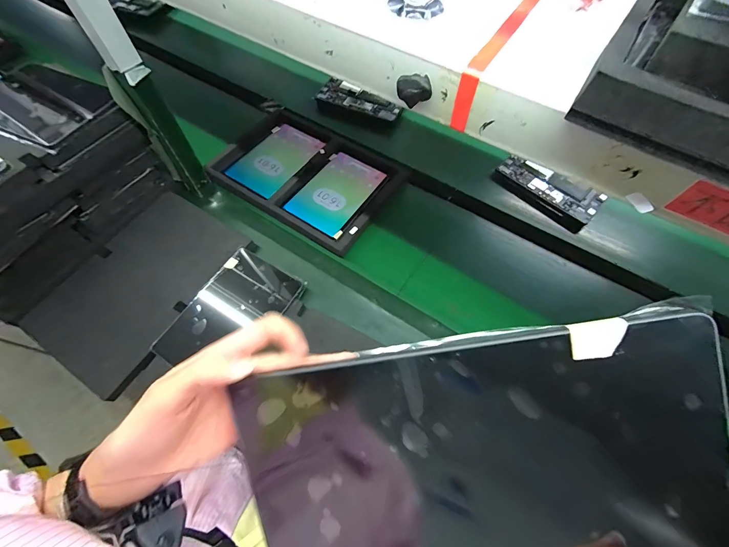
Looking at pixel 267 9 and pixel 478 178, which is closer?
pixel 267 9

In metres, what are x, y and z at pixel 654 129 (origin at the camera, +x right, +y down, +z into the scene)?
(0.181, -0.090, 0.197)

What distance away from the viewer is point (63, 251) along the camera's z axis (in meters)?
0.66

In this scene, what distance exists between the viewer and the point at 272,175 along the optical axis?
795 millimetres

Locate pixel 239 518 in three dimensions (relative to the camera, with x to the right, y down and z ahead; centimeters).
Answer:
(-13.9, 27.2, 34.9)

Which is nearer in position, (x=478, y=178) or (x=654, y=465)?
(x=654, y=465)

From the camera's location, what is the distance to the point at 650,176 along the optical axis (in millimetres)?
232

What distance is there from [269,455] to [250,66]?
5.053ft

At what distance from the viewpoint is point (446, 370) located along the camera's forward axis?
167 mm

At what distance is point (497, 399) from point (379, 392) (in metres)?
0.06

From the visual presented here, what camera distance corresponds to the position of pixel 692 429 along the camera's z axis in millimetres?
150

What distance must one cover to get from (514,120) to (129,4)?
5.640ft

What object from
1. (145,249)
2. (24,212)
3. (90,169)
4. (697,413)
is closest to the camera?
(697,413)

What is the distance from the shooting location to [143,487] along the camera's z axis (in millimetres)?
247

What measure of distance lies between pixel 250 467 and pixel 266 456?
0.72 inches

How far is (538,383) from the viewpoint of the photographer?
0.16m

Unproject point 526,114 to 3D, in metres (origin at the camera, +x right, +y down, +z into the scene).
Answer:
(0.127, -0.125, 0.246)

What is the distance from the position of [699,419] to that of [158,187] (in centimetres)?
93.1

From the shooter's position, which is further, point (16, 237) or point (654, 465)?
point (16, 237)

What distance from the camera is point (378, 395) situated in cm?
17.6

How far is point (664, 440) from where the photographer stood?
0.15 meters

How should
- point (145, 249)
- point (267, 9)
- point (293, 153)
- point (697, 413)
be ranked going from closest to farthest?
point (697, 413), point (267, 9), point (145, 249), point (293, 153)

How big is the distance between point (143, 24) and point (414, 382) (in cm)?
177.0
